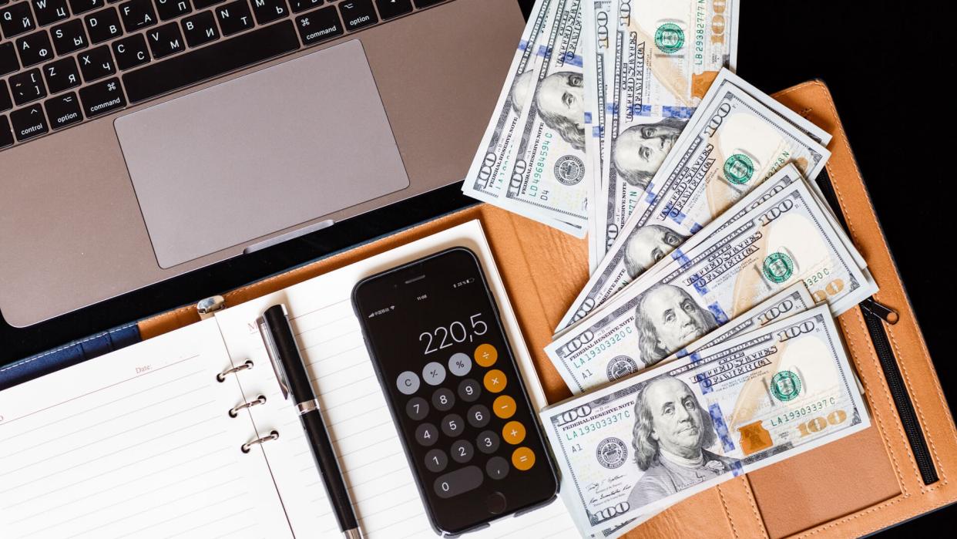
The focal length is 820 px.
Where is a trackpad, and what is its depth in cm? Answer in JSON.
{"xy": [260, 153], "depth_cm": 41.4}
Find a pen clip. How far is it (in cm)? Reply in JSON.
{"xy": [273, 354], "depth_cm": 40.1}
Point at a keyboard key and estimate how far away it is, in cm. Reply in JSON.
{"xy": [210, 60], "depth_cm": 41.5}
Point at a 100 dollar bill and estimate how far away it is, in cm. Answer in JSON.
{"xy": [703, 420], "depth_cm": 41.1}
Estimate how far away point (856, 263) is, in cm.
41.0
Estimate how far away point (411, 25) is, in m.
0.415
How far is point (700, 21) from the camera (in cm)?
43.0
